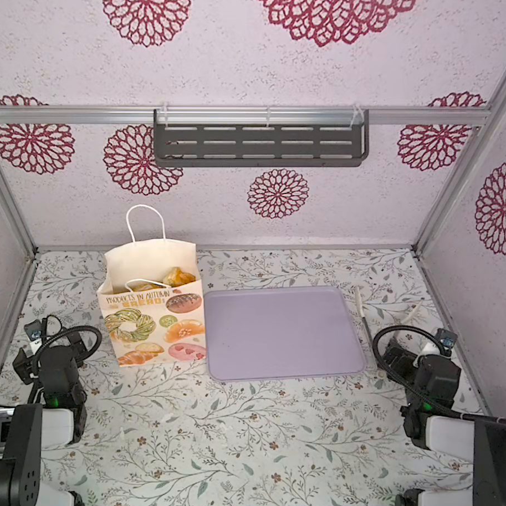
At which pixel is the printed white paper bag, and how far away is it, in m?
(152, 302), 0.830 m
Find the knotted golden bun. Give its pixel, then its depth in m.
(175, 277), 0.900 m
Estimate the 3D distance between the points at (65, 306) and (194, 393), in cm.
43.1
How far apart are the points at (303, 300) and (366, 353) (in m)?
0.21
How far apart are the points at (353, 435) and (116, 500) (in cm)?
50.7
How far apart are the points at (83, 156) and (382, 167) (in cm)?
77.2
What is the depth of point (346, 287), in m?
1.15
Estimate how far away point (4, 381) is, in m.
0.97
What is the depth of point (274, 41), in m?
0.84
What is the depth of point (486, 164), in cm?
100.3
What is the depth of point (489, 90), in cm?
92.3
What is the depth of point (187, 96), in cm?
93.0
